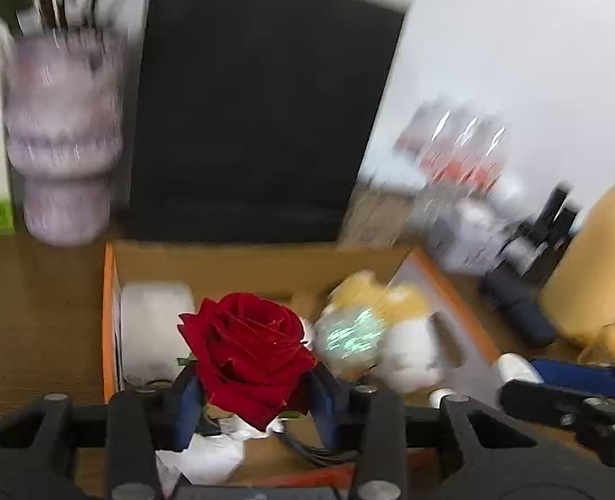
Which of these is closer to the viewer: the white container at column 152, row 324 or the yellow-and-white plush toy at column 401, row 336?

The white container.

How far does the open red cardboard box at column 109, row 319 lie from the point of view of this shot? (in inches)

10.7 in.

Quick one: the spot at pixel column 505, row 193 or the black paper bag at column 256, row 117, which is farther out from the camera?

The spot at pixel column 505, row 193.

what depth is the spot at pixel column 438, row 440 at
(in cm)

9.1 cm.

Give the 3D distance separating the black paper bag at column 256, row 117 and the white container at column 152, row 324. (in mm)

231 mm.

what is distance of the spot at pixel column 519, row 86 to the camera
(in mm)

607 mm.

